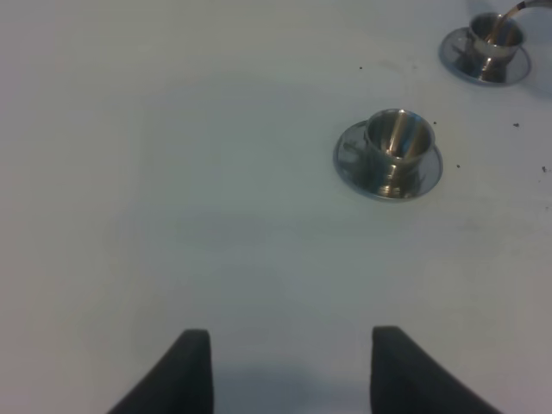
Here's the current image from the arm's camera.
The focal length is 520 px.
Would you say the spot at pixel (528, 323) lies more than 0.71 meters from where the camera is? Nope
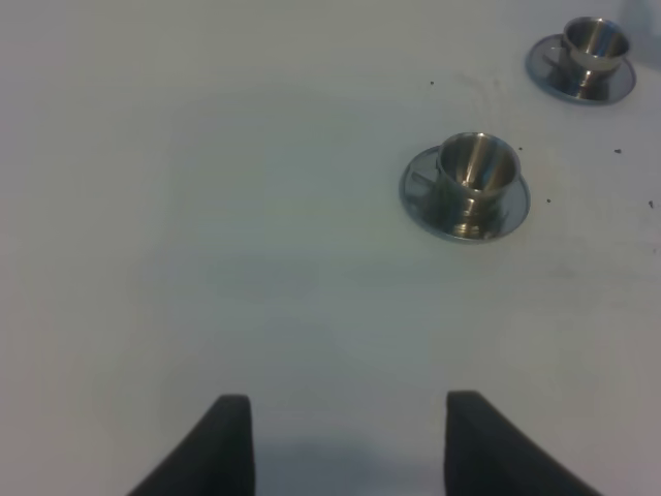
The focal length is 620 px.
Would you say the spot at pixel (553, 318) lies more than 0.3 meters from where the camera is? Yep
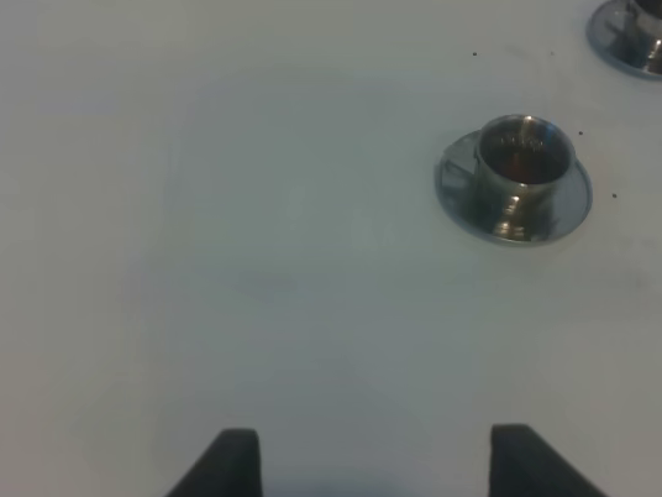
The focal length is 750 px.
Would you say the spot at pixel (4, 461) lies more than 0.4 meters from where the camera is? Nope
